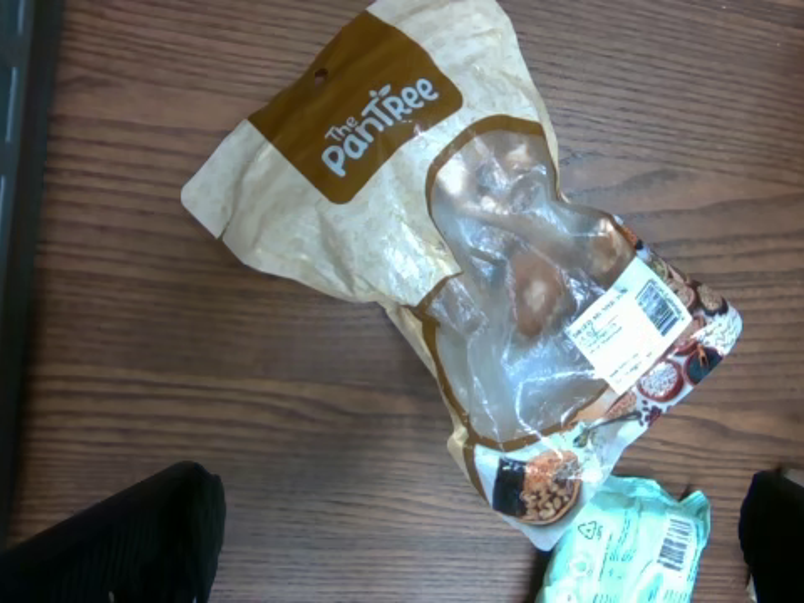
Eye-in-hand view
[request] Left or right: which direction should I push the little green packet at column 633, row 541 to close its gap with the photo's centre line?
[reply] Left
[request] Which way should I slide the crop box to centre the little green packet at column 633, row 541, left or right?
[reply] Right
